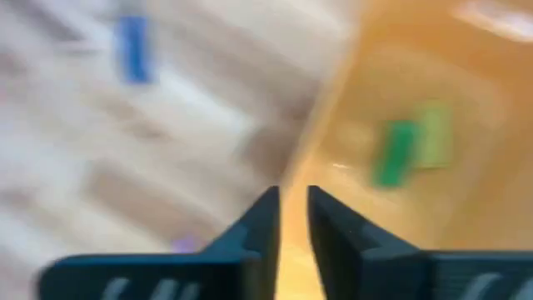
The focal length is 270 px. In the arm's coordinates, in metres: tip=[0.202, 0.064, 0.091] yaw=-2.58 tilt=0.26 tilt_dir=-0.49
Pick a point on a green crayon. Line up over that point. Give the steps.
Green crayon: at (394, 152)
Spot straight below the gripper: (302, 156)
Offset right in the picture ≈ 0.071 m
Offset up in the picture ≈ 0.005 m
Picture right, in the arm's axes = (cos(yaw), sin(yaw)) = (cos(-2.58), sin(-2.58)) = (-0.846, -0.533)
Picture up, in the arm's axes = (-sin(yaw), cos(yaw)) = (0.533, -0.846)
Move = offset right * picture right + offset up * picture up = 0.071 * (-0.846, -0.533) + 0.005 * (0.533, -0.846) = (-0.057, -0.042) m
New position = tip + move = (0.202, 0.064) + (-0.057, -0.042) = (0.145, 0.022) m
Length of the move = sqrt((-0.057)^2 + (-0.042)^2) = 0.071 m
Lined up to begin with (within 0.02 m)? 0.071 >= 0.02, so no
